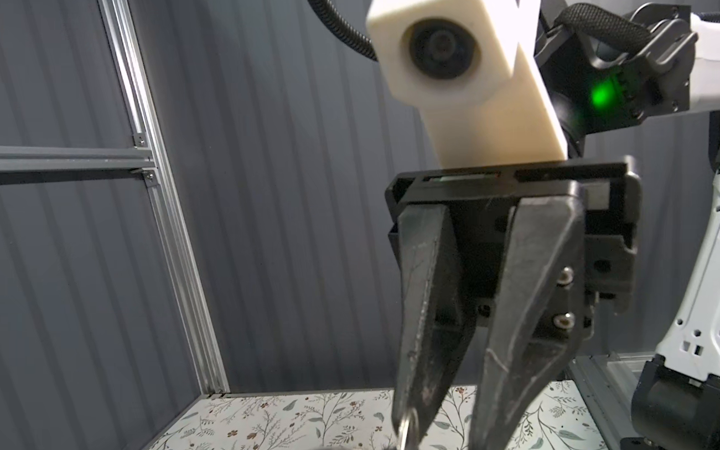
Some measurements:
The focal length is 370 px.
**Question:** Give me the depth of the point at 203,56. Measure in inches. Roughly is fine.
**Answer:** 28 inches

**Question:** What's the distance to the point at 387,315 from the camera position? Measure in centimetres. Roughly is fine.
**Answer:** 71 centimetres

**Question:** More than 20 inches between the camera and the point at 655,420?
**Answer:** no

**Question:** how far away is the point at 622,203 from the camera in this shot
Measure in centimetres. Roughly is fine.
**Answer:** 13 centimetres

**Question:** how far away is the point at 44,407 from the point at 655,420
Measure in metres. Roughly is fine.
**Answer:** 0.75 metres

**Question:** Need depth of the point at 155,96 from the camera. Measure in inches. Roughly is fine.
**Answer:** 30 inches

